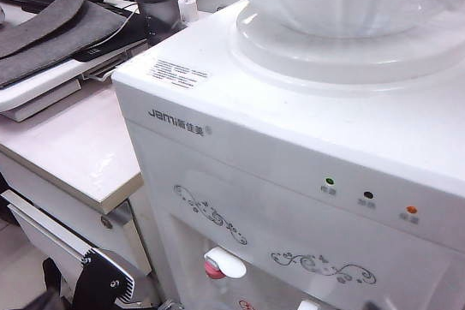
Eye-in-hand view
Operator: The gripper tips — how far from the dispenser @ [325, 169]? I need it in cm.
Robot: 15.5 cm.
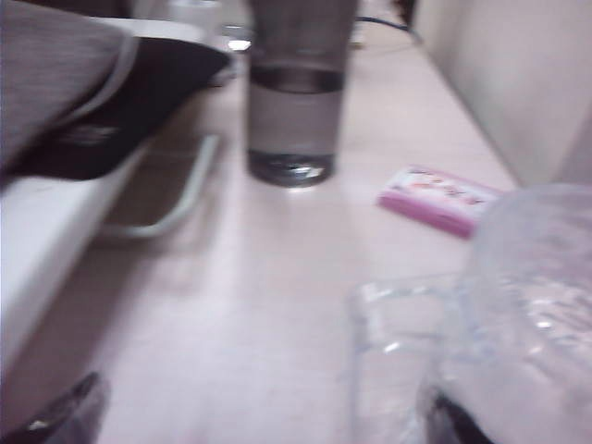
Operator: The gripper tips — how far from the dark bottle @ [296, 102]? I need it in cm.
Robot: 20.2 cm.
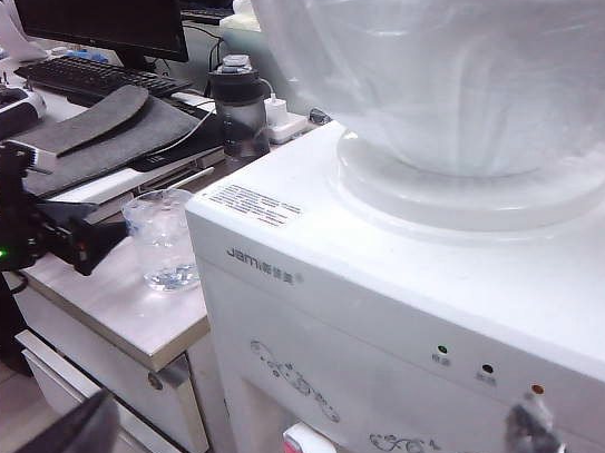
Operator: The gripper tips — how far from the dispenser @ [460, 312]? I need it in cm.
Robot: 17.0 cm.
